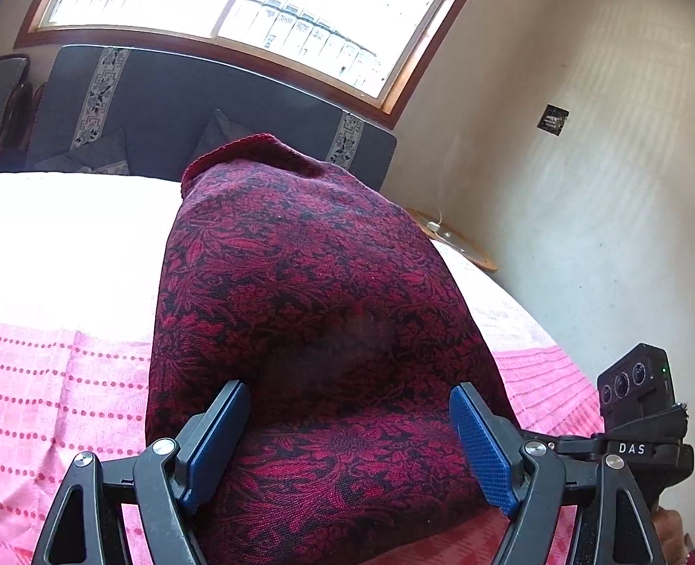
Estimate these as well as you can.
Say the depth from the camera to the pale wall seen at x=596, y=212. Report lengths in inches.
The pale wall seen at x=596, y=212 sits about 45.3 in away.
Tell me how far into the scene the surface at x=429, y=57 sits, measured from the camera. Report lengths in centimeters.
It's roughly 126.1 cm from the lens.
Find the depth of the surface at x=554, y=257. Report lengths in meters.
I'd say 1.342 m.
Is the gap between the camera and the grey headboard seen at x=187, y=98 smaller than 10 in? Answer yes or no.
No
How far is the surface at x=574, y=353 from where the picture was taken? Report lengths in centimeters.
It's roughly 120.9 cm from the lens.
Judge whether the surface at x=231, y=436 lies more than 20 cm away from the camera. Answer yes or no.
No
